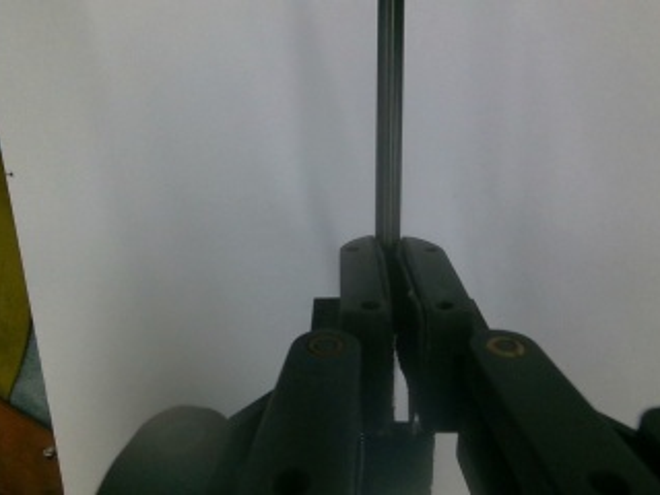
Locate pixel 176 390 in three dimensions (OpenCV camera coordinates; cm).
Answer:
(-6.2, 5.8, 18.5)

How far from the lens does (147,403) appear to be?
0.185 meters

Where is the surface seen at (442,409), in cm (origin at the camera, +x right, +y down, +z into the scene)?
(1.9, 2.8, 7.7)

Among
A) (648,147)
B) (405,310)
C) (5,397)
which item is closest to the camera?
(405,310)

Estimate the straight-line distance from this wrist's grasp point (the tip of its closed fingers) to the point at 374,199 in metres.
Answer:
0.074

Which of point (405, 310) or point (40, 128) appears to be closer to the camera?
point (405, 310)

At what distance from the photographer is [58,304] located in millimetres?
188

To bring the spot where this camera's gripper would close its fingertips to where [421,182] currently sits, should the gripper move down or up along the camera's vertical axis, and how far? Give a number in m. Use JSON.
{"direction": "up", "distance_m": 0.033}

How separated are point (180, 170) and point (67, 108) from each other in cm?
5.5

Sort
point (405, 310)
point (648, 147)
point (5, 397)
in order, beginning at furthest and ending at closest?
1. point (5, 397)
2. point (648, 147)
3. point (405, 310)

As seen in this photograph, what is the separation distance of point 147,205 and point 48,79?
6.8cm

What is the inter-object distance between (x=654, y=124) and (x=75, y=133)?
238 mm

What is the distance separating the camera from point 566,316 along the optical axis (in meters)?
0.176

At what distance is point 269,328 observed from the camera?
0.183m

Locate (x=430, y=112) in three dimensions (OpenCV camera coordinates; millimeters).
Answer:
(41, -55, 181)

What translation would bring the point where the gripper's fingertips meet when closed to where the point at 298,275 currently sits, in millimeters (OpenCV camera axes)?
(-26, 5, 71)

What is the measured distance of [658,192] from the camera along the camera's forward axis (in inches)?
6.88

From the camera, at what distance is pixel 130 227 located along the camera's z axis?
187 mm

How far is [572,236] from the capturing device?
0.579 ft

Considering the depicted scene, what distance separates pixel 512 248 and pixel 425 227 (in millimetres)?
36

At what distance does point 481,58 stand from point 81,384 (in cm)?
21.2

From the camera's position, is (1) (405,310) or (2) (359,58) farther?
(2) (359,58)

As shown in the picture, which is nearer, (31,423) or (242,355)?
(242,355)

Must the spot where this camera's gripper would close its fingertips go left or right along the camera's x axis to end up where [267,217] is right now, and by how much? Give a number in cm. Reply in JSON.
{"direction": "left", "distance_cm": 3.9}

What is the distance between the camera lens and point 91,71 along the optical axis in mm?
189

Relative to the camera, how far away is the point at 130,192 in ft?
0.615

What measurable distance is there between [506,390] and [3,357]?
0.273 metres
